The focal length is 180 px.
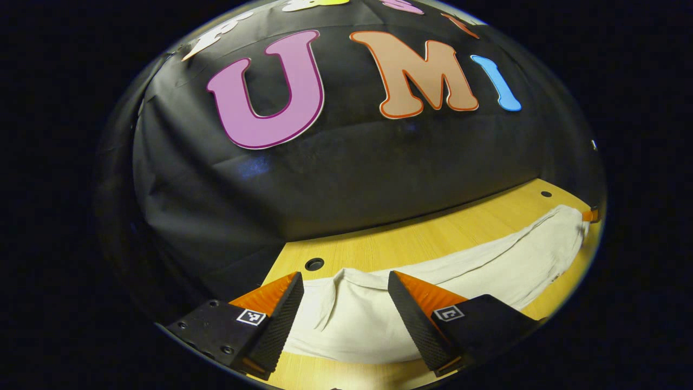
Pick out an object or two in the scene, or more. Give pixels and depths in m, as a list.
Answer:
- wooden table (422,238): 0.414 m

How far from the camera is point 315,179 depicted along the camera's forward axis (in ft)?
1.306

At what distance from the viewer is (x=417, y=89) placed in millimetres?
288

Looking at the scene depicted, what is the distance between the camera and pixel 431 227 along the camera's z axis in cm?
44.8

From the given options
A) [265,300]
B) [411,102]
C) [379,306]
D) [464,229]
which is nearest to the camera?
[265,300]

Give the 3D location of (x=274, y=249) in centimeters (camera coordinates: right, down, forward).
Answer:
(-24.0, 19.6, 52.2)

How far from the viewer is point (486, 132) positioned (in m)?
0.347

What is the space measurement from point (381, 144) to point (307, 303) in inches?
16.23

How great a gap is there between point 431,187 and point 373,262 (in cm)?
26.6

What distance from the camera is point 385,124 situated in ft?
1.091

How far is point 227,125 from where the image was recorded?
304 mm

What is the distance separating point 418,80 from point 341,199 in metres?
0.376

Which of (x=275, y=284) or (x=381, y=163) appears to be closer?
(x=275, y=284)

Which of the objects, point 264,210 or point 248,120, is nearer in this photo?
point 248,120

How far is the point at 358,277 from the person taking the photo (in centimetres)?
33.0

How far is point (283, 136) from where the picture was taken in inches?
13.19

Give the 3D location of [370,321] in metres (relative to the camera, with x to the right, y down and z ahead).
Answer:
(0.039, 0.231, 0.215)

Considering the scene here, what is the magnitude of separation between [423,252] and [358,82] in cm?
45.0
